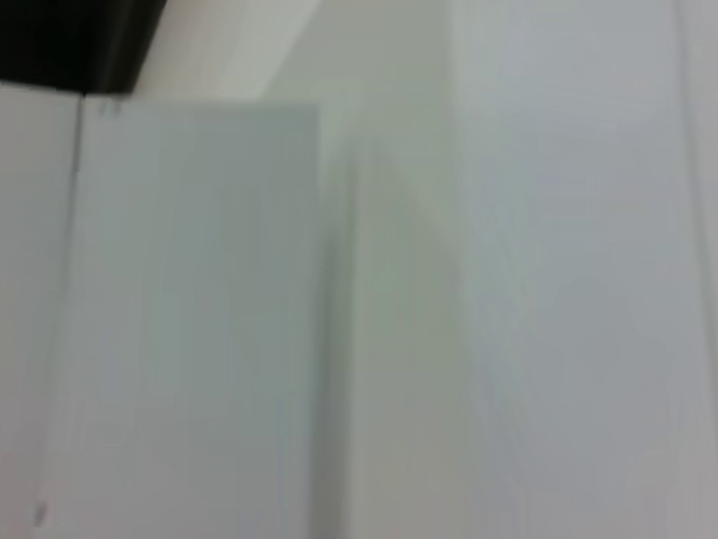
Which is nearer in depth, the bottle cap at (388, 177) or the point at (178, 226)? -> I can't tell, because I don't see any bottle cap.
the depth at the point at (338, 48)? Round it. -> Roughly 60 inches.
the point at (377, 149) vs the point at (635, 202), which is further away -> The point at (377, 149).
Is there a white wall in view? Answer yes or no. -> Yes.
